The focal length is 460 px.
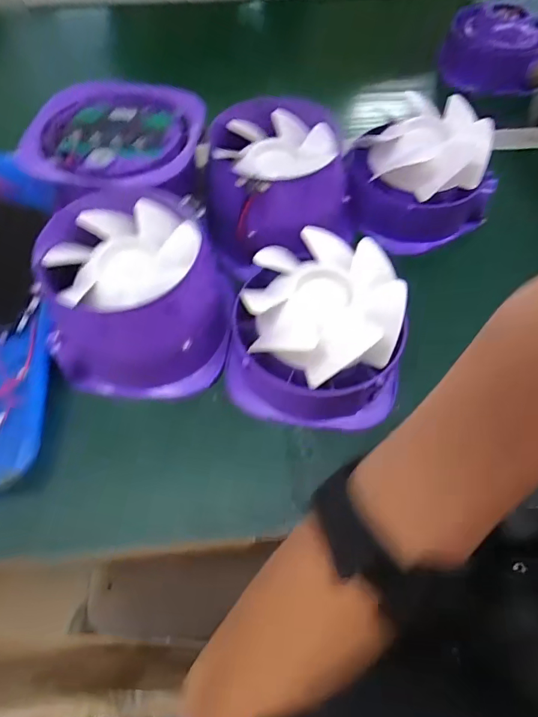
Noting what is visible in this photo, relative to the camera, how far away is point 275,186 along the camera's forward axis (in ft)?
1.15

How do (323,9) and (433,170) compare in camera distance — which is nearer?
(433,170)

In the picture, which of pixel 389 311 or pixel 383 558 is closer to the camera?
pixel 383 558

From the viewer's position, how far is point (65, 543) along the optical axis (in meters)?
0.34

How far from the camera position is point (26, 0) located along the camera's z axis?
73.1 cm

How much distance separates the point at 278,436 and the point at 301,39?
0.79 metres

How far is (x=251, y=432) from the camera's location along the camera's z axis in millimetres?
376

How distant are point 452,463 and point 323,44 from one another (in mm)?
937

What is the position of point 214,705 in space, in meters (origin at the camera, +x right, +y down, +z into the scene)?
(-0.025, 0.157, 0.206)

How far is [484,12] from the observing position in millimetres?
583

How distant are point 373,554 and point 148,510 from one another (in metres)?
0.24

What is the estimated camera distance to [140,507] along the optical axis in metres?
0.37

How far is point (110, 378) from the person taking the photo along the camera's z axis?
351 millimetres

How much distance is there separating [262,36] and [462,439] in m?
0.87

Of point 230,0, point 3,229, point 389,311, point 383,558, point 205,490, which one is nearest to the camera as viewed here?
point 383,558

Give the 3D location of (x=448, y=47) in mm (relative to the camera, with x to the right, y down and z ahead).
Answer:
(243, -421, 617)

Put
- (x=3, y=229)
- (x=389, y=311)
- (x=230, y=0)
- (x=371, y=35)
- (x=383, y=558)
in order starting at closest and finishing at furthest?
1. (x=383, y=558)
2. (x=389, y=311)
3. (x=3, y=229)
4. (x=230, y=0)
5. (x=371, y=35)

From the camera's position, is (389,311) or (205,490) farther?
(205,490)

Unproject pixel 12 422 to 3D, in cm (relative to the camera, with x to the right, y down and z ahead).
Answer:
(-18.9, 4.7, 33.6)

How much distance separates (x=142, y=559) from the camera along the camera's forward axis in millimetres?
297

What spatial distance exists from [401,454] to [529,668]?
168 mm

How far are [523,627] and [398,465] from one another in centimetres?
16.3

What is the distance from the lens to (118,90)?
40.4cm
